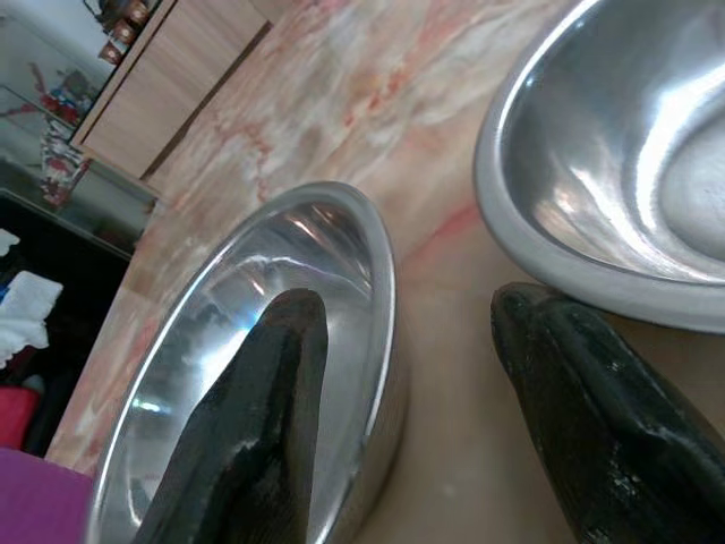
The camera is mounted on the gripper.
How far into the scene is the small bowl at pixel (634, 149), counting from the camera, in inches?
4.6 inches
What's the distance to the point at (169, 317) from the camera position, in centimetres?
21.9 centimetres
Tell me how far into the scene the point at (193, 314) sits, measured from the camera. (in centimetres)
21.5 centimetres
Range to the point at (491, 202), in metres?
0.103 metres
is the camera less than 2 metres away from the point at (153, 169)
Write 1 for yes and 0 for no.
1
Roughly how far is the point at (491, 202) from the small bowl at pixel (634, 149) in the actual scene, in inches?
1.9 inches
